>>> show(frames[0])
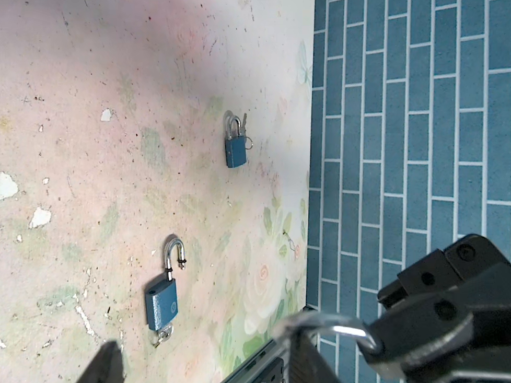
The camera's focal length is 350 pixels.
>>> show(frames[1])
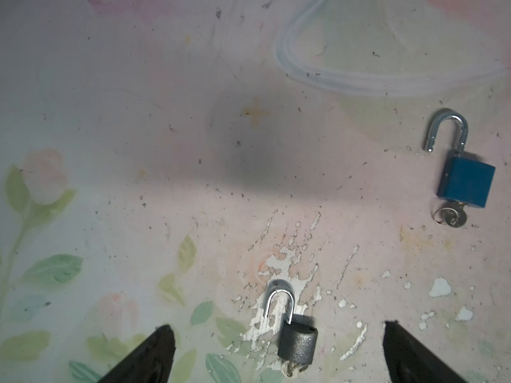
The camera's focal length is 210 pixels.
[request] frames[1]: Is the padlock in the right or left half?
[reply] right
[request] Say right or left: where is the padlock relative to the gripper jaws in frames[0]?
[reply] left
